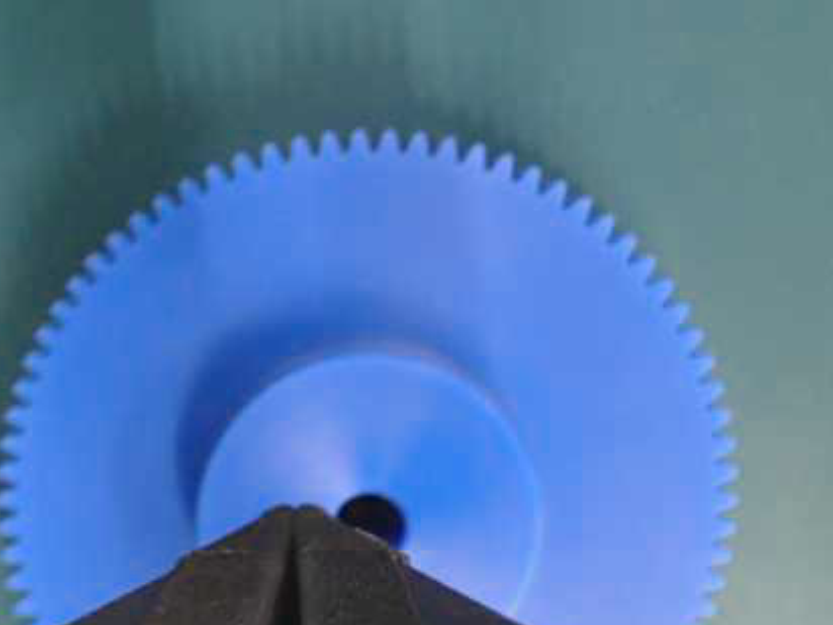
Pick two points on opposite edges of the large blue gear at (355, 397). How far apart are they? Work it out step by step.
Actual size ≈ 12.3 cm
Edges: (24, 366), (724, 432)
Size in the image = √((724 − 24)² + (432 − 366)²) = 703 px
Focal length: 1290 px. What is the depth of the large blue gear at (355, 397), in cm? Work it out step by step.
Distance = focal length × actual size ÷ size in the image = 1290 × 12.3 ÷ 703 = 22.6 cm
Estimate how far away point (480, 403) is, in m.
0.215
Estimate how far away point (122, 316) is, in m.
0.219
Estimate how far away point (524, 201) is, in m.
0.218
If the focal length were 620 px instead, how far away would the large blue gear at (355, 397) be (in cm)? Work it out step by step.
Distance = focal length × actual size ÷ size in the image = 620 × 12.3 ÷ 703 = 10.8 cm
